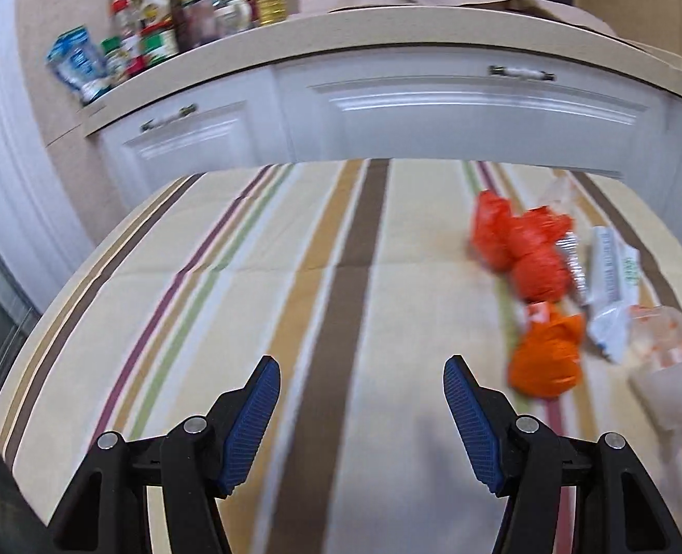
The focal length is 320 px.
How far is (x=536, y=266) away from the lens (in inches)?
7.38

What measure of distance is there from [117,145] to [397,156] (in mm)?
556

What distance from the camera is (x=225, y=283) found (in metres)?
0.278

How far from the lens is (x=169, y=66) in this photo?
39.2cm

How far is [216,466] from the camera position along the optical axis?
0.064 meters

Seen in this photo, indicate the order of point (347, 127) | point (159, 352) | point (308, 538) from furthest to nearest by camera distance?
point (347, 127) → point (159, 352) → point (308, 538)

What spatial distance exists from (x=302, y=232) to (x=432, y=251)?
130 millimetres

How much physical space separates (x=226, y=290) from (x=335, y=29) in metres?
0.393

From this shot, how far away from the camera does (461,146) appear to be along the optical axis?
0.498 metres

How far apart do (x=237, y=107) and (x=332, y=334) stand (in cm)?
43.7

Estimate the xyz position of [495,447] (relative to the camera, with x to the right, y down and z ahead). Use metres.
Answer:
(0.039, 0.044, 0.067)

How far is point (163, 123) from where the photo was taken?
0.451 m

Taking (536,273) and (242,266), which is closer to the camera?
(536,273)

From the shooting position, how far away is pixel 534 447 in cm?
6.1

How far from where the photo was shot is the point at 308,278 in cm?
26.5

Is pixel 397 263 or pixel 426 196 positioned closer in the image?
pixel 397 263

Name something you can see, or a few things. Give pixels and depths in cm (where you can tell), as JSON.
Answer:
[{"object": "clear crumpled plastic bag", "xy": [668, 363]}, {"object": "striped tablecloth", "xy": [310, 237], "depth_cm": 30.8}, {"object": "red crumpled bag", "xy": [522, 247], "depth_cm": 19.8}, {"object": "orange crumpled bag", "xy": [546, 363], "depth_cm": 14.0}]

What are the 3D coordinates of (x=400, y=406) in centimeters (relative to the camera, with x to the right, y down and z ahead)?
(3.3, 7.5, 17.3)
